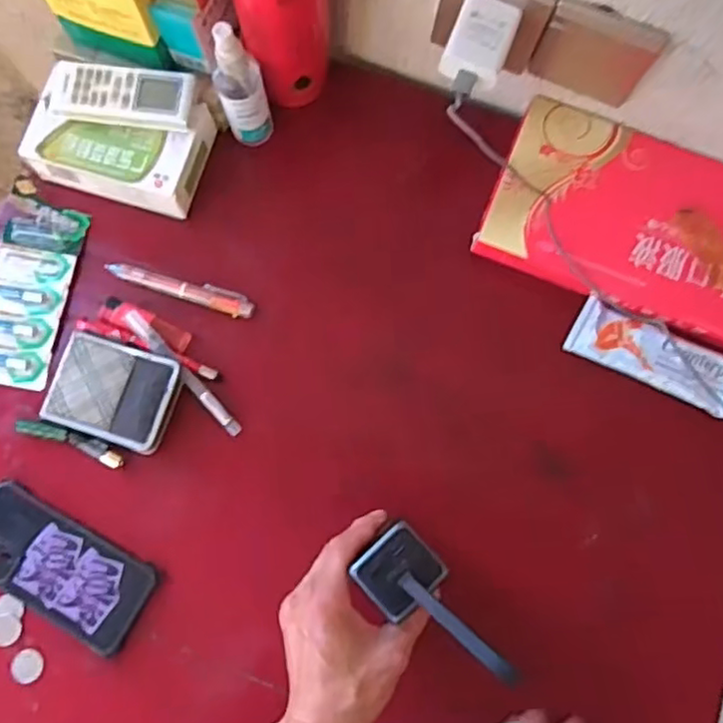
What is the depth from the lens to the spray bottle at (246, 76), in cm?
54.9
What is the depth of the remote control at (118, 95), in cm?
56.4
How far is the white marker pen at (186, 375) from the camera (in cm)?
56.8
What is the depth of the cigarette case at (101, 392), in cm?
56.1
